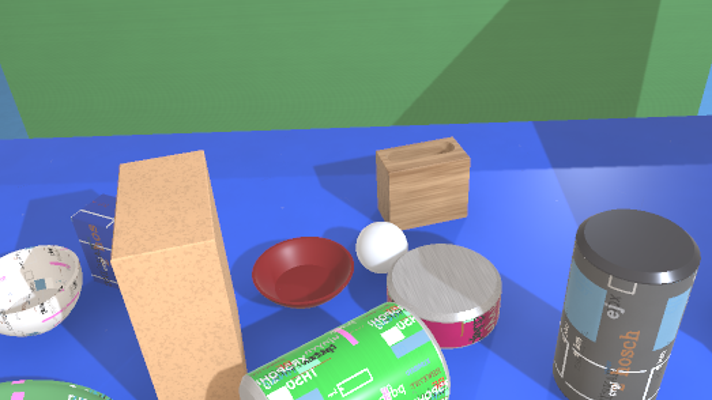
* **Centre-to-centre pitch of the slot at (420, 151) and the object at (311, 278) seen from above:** 14.6 centimeters
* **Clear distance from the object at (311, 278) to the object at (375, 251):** 0.6 centimeters
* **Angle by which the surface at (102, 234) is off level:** 89 degrees
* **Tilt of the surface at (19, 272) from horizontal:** 69 degrees
